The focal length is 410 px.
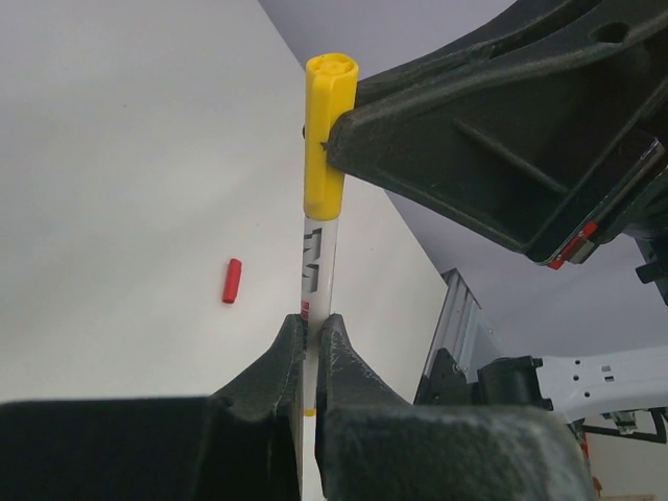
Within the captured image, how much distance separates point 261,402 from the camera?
7.3cm

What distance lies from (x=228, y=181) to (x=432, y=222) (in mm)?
425

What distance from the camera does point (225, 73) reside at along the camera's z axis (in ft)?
1.577

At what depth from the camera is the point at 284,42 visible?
0.615 meters

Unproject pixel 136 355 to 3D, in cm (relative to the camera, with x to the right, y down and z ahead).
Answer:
(-14.5, 7.2, 28.7)

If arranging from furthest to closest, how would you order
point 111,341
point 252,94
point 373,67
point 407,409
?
1. point 373,67
2. point 252,94
3. point 111,341
4. point 407,409

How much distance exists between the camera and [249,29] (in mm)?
554

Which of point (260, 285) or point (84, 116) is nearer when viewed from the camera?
point (84, 116)

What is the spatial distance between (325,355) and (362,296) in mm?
421

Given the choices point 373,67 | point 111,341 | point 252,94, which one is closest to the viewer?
point 111,341

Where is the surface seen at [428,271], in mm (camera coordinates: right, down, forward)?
(152, 30, 694)

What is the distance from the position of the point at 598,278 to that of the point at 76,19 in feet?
2.558

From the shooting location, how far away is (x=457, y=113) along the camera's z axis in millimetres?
105

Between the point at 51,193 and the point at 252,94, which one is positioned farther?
the point at 252,94

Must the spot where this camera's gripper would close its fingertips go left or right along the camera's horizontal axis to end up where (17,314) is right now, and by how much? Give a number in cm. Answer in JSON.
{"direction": "left", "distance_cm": 18.8}

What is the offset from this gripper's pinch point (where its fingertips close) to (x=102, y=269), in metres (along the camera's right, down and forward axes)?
(-0.164, -0.013, 0.144)

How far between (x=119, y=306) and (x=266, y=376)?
9.81 inches

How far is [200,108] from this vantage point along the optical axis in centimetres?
42.9

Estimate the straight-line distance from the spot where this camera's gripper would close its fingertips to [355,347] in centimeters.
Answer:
33.9

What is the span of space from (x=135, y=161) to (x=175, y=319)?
0.464 feet

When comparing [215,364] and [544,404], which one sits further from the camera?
[544,404]

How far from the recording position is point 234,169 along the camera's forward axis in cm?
43.4

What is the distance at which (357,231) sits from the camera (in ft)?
1.870

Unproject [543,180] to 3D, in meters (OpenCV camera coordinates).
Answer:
(0.064, -0.023, 0.126)

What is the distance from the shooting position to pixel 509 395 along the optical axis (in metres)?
0.449

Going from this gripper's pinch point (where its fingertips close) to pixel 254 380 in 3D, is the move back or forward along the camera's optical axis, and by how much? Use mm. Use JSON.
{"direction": "back", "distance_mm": 62}

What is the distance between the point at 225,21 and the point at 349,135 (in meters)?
0.525
